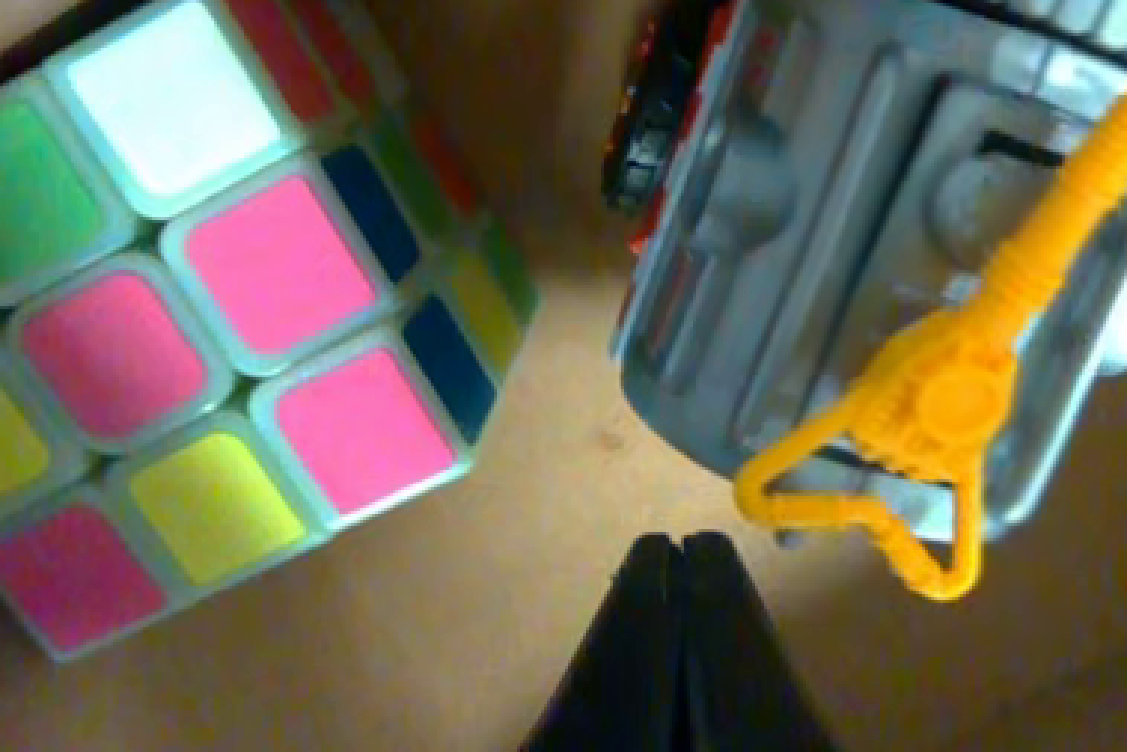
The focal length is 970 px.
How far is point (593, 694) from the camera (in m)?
0.063
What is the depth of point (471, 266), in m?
0.129
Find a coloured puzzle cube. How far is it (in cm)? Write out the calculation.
Pixel: (150, 301)
Edges: (21, 77), (290, 557)
Size in pixels = √((290 - 21)² + (557 - 77)²) = 550 px
Real size ≈ 5.4 cm
Distance = focal length × real size / size in pixels = 970 × 5.4 / 550 = 9.5 cm
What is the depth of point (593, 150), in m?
0.153
